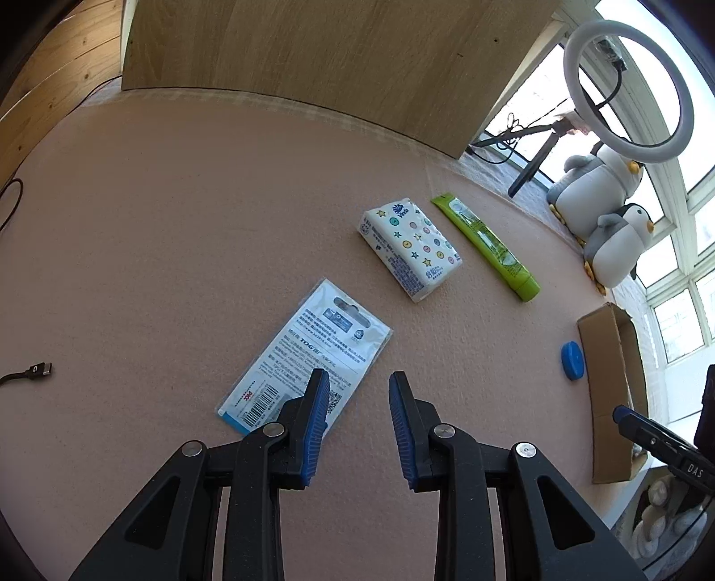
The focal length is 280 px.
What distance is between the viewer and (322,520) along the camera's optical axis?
0.393 feet

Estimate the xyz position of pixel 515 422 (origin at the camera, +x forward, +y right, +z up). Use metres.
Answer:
(0.197, 0.138, -0.103)

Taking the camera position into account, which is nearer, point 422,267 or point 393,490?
point 393,490

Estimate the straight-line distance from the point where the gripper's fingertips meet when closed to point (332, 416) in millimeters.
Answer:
34

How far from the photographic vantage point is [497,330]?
0.760ft

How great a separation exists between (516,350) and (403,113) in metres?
0.33

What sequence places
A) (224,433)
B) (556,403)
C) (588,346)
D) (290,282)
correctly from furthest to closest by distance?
(588,346) > (556,403) > (290,282) > (224,433)

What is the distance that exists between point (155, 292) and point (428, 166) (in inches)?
12.83

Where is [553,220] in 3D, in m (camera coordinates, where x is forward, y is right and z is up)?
(0.450, 0.408, 0.177)

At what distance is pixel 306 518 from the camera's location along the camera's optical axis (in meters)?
0.12

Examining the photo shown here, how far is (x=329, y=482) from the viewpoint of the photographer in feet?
0.43

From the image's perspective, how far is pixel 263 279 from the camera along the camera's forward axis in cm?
17.0

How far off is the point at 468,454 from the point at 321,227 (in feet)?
0.60

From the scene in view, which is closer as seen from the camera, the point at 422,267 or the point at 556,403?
the point at 422,267

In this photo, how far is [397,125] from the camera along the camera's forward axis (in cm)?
32.1

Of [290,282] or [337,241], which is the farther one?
[337,241]

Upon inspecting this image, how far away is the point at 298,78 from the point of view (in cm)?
25.7

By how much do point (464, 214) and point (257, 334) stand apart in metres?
0.24

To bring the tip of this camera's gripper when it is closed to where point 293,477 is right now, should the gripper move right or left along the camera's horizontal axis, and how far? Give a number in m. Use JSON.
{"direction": "left", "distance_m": 0.017}

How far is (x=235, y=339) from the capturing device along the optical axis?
5.81 inches

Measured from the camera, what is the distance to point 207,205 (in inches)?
6.92

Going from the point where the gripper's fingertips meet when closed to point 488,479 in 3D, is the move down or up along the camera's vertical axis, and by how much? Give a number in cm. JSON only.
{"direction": "down", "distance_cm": 1.9}

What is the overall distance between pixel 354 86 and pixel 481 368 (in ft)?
1.17

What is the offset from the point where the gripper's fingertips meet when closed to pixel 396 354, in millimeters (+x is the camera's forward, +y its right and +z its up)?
(52, 26, 1)

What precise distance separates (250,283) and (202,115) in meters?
0.23

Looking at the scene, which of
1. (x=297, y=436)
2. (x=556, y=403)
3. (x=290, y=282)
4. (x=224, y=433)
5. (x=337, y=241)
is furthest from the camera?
(x=556, y=403)

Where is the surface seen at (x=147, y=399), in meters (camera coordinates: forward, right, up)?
(0.112, -0.117, -0.052)
